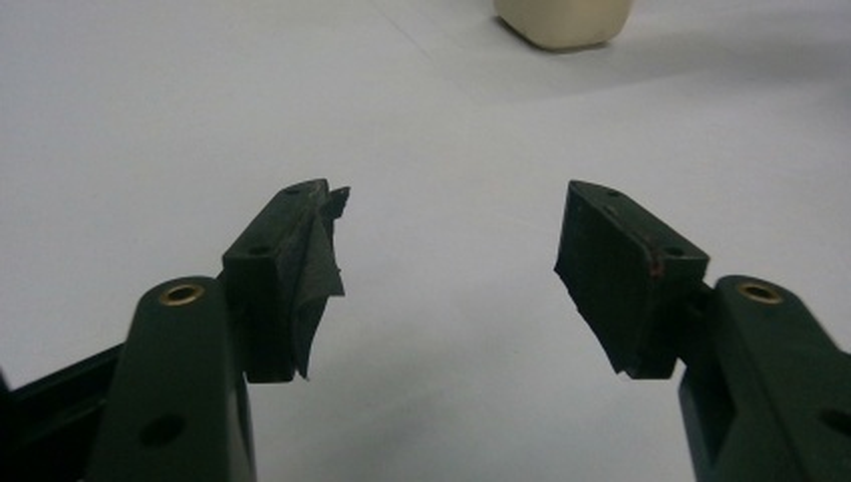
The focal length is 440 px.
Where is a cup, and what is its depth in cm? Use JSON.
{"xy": [564, 23], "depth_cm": 29.0}
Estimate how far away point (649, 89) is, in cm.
29.0
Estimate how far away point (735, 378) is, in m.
0.062
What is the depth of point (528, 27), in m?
0.303
